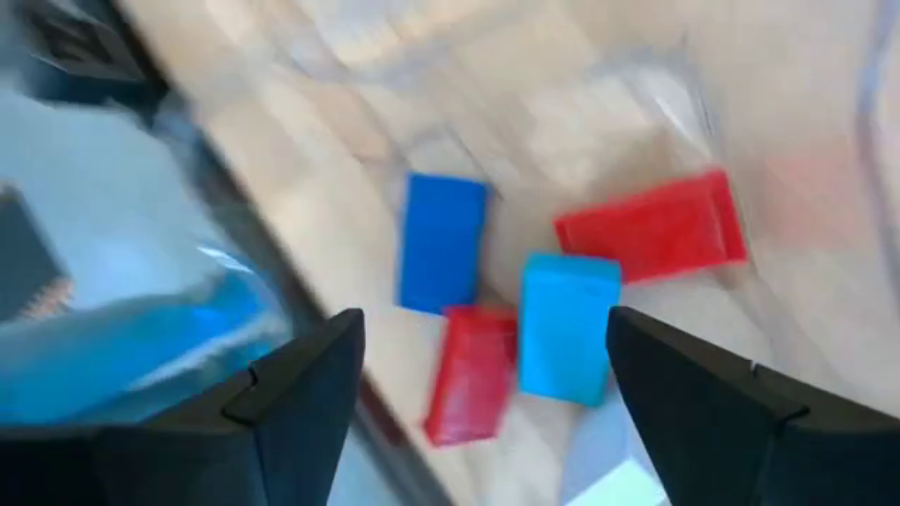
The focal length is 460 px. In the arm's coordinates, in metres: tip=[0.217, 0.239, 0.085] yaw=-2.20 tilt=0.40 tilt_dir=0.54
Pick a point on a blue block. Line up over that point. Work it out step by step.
Blue block: at (570, 283)
Spot straight below the gripper: (542, 266)
Offset right in the picture ≈ 0.010 m
Offset up in the picture ≈ -0.005 m
Picture right, in the arm's axes = (cos(yaw), sin(yaw)) = (cos(-2.20), sin(-2.20)) = (-0.589, -0.808)
Picture up, in the arm's axes = (-sin(yaw), cos(yaw)) = (0.808, -0.589)
Move = offset right · picture right + offset up · picture up = 0.010 · (-0.589, -0.808) + (-0.005) · (0.808, -0.589) = (-0.010, -0.005) m
New position = tip + move = (0.217, 0.239) + (-0.010, -0.005) = (0.207, 0.234) m
Distance to move = √((-0.010)² + (-0.005)²) = 0.011 m
Lined up before the move (within 0.02 m)? 0.011 < 0.02, so yes
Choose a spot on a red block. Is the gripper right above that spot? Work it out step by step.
Red block: at (667, 231)
Spot straight below the gripper: (542, 266)
Offset right in the picture ≈ 0.042 m
Offset up in the picture ≈ 0.013 m
Picture right, in the arm's axes = (cos(yaw), sin(yaw)) = (cos(-2.20), sin(-2.20)) = (-0.589, -0.808)
Picture up, in the arm's axes = (-sin(yaw), cos(yaw)) = (0.808, -0.589)
Move = offset right · picture right + offset up · picture up = 0.042 · (-0.589, -0.808) + 0.013 · (0.808, -0.589) = (-0.014, -0.042) m
New position = tip + move = (0.217, 0.239) + (-0.014, -0.042) = (0.203, 0.197) m
Distance to move = √((-0.014)² + (-0.042)²) = 0.044 m
Lined up (within 0.02 m)? 0.044 ≥ 0.02, so no
